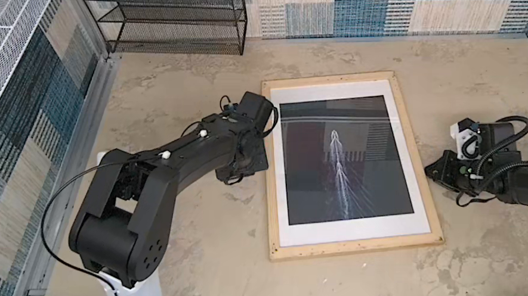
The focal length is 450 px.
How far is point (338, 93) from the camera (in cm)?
110.9
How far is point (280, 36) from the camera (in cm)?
126.8
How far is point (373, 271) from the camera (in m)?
0.851
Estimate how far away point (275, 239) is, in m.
0.875
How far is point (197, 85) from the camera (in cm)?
115.0
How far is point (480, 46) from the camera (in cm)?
123.6
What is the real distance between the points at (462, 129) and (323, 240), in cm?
36.3
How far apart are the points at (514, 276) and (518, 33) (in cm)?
69.6
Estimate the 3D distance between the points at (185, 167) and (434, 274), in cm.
54.5
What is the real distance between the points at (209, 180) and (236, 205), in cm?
8.6
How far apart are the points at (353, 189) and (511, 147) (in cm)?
32.0
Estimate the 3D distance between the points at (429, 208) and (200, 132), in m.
0.516
